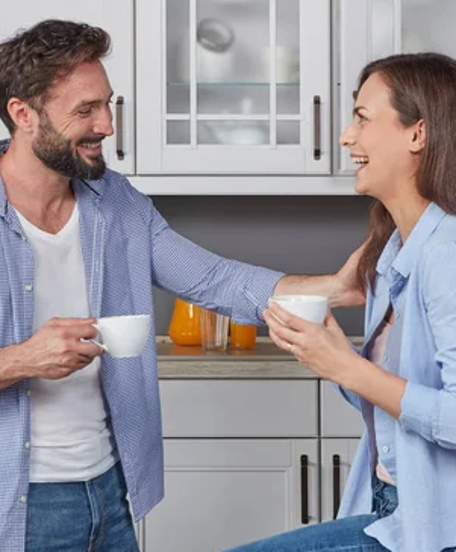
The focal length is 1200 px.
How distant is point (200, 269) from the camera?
2290 mm

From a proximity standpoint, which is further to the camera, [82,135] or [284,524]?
[284,524]

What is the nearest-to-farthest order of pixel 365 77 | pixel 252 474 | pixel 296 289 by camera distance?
1. pixel 365 77
2. pixel 296 289
3. pixel 252 474

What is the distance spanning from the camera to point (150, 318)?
68.4 inches

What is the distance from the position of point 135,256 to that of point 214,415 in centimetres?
100

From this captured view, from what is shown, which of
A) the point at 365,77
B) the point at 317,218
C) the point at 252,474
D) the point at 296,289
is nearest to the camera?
the point at 365,77

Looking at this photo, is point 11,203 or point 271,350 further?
point 271,350

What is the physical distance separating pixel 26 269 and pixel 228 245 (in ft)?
5.54

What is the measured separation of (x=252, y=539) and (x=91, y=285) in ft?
4.18

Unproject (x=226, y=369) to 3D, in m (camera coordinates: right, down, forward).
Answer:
(0.00, 0.24, 3.09)

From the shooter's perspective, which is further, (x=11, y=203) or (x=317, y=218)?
(x=317, y=218)

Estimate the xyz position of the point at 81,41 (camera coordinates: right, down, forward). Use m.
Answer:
(-0.25, -0.40, 2.08)

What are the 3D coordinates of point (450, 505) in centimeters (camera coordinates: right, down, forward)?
(29, 30, 155)

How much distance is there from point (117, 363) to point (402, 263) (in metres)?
0.60

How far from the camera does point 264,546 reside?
5.28 feet

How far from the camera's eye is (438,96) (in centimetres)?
175

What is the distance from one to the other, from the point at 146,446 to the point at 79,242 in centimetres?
37

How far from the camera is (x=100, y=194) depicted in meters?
2.16

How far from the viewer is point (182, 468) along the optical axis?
311cm

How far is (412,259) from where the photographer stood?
5.39ft

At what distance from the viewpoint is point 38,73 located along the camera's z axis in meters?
2.08

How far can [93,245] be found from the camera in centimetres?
209

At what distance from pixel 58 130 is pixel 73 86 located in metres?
0.09
